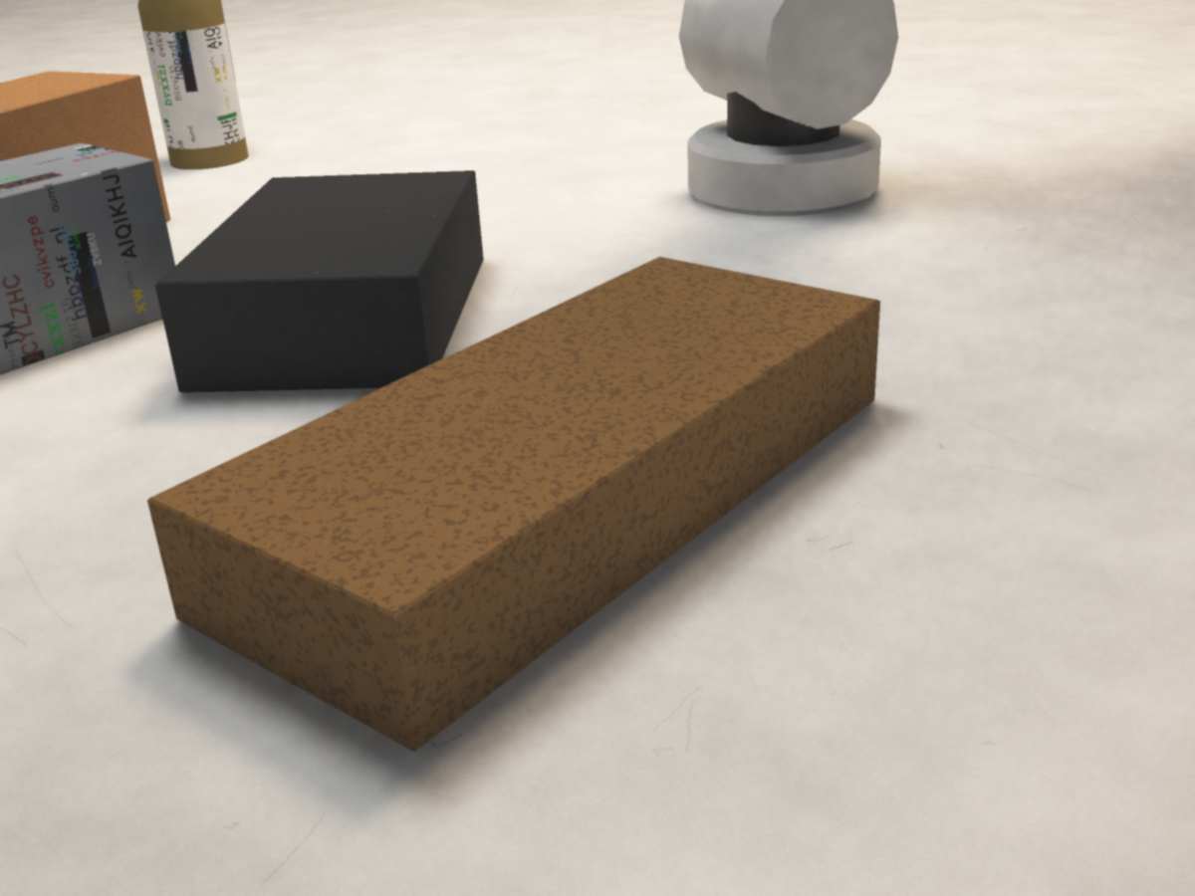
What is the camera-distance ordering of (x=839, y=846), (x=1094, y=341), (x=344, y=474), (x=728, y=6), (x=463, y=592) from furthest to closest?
(x=728, y=6)
(x=1094, y=341)
(x=344, y=474)
(x=463, y=592)
(x=839, y=846)

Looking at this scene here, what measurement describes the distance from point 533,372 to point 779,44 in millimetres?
330

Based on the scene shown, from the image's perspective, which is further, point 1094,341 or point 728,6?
point 728,6

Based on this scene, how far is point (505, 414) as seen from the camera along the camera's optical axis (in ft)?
1.277

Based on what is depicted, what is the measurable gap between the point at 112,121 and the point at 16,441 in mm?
290

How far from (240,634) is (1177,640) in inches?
10.22

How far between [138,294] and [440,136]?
38.8cm

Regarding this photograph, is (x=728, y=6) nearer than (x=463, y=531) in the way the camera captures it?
No

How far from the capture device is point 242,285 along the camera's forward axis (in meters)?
0.499

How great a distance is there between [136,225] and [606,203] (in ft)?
0.923

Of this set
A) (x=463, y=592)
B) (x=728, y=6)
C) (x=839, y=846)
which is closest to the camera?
(x=839, y=846)

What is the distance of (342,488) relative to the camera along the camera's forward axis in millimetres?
351

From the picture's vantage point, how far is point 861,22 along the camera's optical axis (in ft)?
2.222

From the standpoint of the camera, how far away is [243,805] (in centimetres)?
29.9

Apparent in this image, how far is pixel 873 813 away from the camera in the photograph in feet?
0.940

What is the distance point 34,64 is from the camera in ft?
4.387

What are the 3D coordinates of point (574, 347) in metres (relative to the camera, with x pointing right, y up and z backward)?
(-0.008, 0.035, -0.435)

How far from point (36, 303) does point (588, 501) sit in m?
0.335

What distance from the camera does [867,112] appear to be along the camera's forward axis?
3.056 feet

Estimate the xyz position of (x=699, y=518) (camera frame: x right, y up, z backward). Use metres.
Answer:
(0.033, -0.023, -0.397)

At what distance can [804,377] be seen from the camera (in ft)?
1.410

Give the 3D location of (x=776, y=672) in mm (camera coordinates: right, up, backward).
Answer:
(48, -61, -335)
